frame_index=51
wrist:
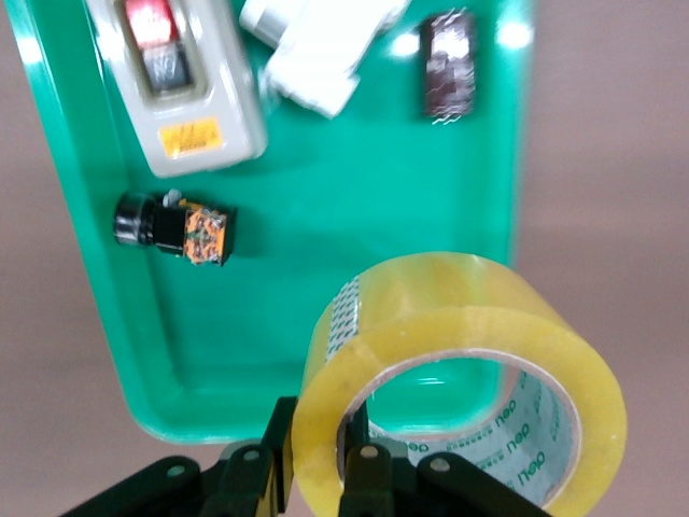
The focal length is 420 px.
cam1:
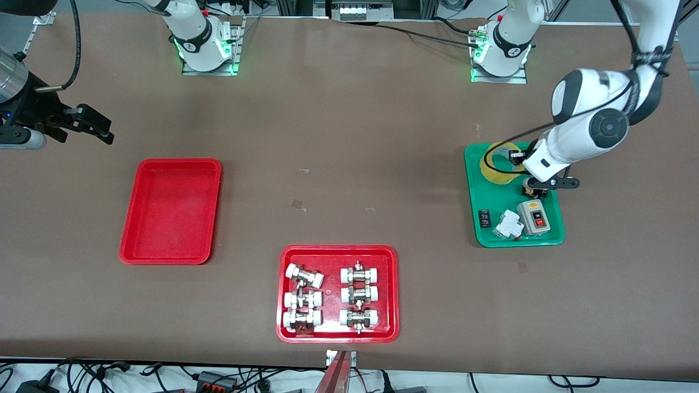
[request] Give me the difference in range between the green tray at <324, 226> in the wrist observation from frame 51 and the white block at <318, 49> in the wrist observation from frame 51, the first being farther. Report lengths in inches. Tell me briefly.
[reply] 2.7 in farther.
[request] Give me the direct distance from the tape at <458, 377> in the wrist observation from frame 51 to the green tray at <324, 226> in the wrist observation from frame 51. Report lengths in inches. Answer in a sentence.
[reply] It comes to 5.9 in.
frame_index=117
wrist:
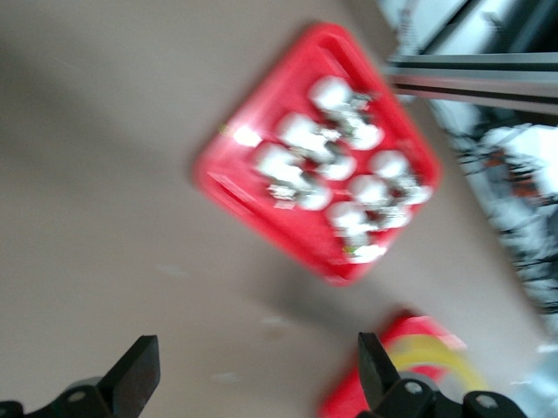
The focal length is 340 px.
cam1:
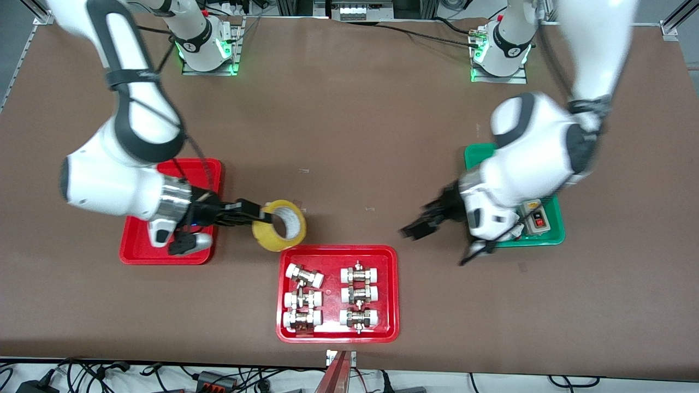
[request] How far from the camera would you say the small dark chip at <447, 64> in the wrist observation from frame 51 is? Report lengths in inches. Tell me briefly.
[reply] Roughly 8.7 in from the viewpoint.
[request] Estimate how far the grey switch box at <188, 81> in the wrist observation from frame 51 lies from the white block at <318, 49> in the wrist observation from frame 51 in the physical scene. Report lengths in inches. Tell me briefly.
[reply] Looks like 2.6 in.
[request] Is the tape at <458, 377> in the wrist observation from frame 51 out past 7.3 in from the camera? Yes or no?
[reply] Yes.
